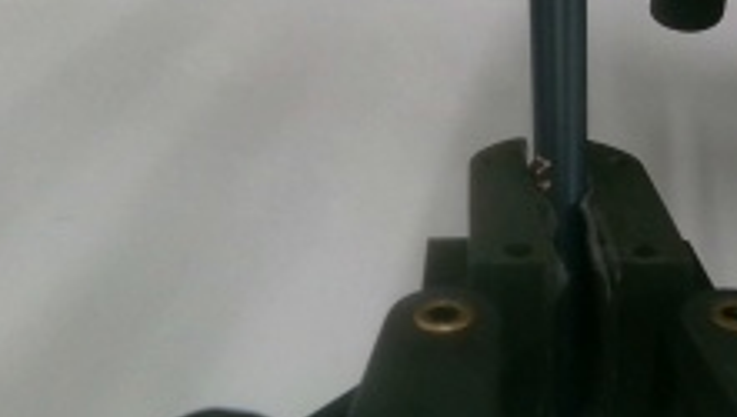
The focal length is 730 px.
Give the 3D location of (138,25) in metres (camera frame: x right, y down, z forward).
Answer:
(-0.088, -0.072, 0.294)

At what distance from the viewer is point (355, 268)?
9.03 inches

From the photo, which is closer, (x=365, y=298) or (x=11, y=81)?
(x=365, y=298)

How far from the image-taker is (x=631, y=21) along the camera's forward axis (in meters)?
0.38

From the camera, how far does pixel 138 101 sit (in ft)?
0.86

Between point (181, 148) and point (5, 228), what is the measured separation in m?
0.06

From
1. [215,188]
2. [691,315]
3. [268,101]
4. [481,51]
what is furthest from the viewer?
[481,51]

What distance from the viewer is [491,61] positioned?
325 mm

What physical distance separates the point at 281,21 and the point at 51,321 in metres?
0.16

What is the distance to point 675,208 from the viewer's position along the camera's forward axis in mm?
277

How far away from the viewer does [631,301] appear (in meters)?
0.07

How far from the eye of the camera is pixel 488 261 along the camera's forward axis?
75 mm

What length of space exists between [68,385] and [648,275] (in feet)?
0.52

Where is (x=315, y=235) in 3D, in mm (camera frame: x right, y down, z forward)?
(-16, 8, 236)

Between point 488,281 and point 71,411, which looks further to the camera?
point 71,411

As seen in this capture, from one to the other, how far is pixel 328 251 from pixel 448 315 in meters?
0.16

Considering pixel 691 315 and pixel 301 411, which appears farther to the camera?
pixel 301 411

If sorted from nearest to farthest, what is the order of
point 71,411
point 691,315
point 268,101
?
point 691,315
point 71,411
point 268,101

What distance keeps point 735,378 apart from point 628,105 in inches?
11.29

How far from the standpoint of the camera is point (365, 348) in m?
0.21

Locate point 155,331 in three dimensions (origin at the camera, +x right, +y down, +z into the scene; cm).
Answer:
(-5.5, 3.2, 20.3)

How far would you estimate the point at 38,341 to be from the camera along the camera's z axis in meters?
0.20

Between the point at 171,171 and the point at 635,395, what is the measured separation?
0.19 metres
